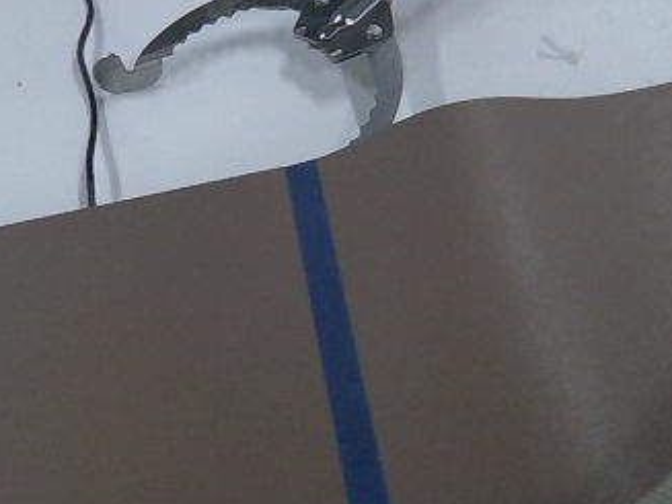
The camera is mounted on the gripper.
> I want the one farther from the camera, the spot at pixel column 83, row 157 or the spot at pixel column 375, row 167.
spot at pixel column 83, row 157
> From where the camera stands, is the spot at pixel column 163, row 319 or the spot at pixel column 202, row 116 closer?
spot at pixel column 163, row 319
> How far from the camera would you say the spot at pixel column 120, row 365 is? Measure in centimetres. Digits only.
26.6
